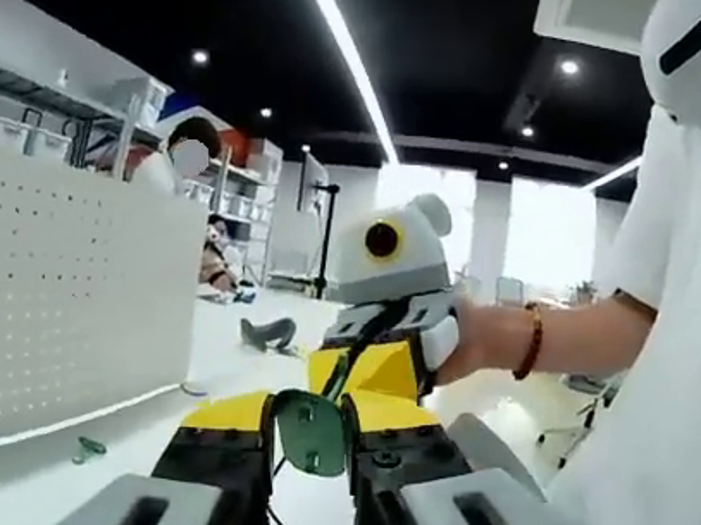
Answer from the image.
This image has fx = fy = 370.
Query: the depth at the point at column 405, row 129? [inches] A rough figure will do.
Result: Close to 197 inches.
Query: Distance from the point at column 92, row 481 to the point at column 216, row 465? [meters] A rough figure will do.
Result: I'd say 0.42 meters.
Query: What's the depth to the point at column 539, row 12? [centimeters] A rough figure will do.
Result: About 157 centimeters.
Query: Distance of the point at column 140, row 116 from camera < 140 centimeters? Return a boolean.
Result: false
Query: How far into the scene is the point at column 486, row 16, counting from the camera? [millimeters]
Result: Somewhere near 2304 millimeters.
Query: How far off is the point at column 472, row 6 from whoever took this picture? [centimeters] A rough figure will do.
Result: About 220 centimeters from the camera.
